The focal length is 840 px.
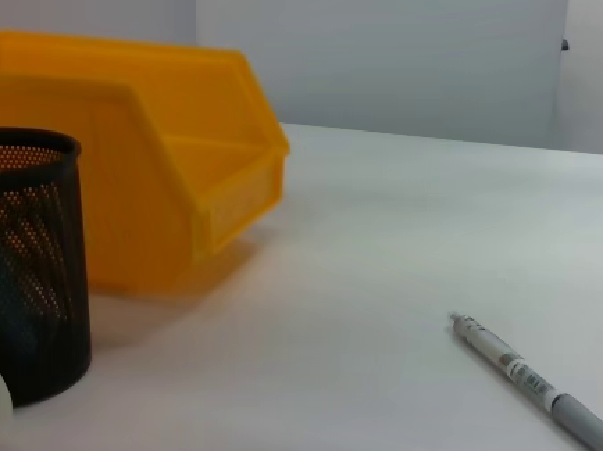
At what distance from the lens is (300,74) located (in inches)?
36.65

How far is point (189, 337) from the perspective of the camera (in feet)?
1.41

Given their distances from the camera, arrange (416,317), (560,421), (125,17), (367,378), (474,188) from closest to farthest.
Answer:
(560,421), (367,378), (416,317), (474,188), (125,17)

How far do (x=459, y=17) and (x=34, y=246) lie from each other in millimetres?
648

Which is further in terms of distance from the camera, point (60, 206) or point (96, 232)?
point (96, 232)

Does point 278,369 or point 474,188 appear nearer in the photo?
point 278,369

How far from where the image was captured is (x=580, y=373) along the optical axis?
1.322 feet

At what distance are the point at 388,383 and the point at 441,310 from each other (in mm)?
89

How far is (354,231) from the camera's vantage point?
58.6 cm

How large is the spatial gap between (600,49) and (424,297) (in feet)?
6.94

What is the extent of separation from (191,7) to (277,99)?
0.13m

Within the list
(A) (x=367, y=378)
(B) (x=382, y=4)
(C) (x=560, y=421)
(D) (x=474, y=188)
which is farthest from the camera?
(B) (x=382, y=4)

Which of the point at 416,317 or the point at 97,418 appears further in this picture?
the point at 416,317

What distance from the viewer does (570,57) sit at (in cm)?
241.5

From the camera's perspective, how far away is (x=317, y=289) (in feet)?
1.61

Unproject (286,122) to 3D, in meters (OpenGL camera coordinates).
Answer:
(-0.016, 0.116, -0.952)

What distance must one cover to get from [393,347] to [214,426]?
11.0 centimetres

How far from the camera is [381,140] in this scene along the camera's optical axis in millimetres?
836

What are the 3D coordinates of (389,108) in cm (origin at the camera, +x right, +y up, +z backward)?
(9.7, 12.9, -93.0)

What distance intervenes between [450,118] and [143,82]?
45.2cm

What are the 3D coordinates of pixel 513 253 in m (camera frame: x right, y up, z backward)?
(0.140, -0.018, -0.553)

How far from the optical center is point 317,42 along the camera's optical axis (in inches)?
36.10

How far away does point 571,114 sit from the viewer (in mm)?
2460
